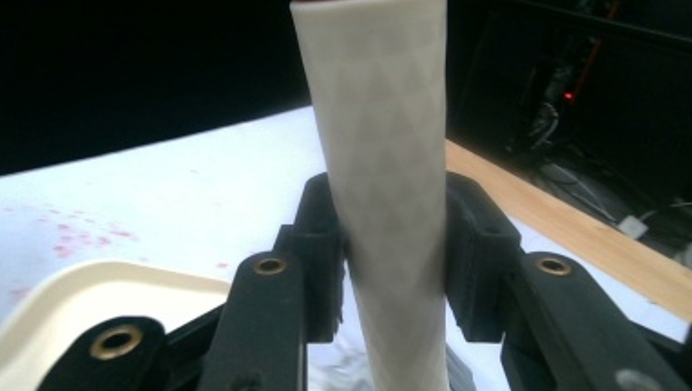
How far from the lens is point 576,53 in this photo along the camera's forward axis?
1.583 metres

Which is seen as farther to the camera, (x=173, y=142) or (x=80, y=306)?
(x=173, y=142)

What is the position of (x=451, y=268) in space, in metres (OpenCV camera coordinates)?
(0.024, 0.016, 0.087)

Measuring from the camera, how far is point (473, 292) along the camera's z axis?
3.06 inches

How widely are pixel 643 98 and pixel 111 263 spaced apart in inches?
67.29

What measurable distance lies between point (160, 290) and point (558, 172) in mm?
1854

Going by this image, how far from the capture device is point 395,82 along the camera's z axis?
0.213 feet

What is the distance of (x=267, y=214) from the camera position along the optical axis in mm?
325

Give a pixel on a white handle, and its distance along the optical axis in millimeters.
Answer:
[384,158], 72 millimeters

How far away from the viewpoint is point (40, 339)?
220 mm

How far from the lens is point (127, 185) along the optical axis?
0.342m

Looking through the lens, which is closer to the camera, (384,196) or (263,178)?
(384,196)

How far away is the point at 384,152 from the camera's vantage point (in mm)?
71

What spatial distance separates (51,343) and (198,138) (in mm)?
245

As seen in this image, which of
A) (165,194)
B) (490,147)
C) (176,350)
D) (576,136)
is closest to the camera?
(176,350)

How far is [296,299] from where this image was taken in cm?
6.3

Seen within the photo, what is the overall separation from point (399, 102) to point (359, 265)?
0.038 metres

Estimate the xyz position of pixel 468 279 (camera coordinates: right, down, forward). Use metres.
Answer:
(0.024, 0.017, 0.078)
